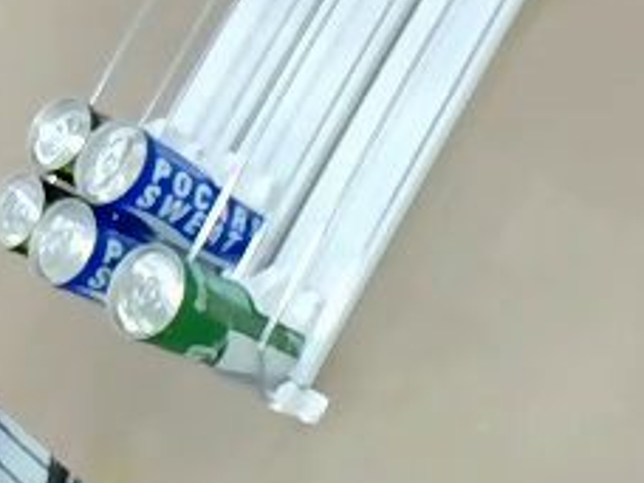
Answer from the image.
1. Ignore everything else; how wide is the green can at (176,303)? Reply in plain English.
The span of the green can at (176,303) from edge to edge is 4.6 cm.
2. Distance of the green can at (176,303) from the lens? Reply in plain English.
The z-distance from the camera to the green can at (176,303) is 52.3 cm.
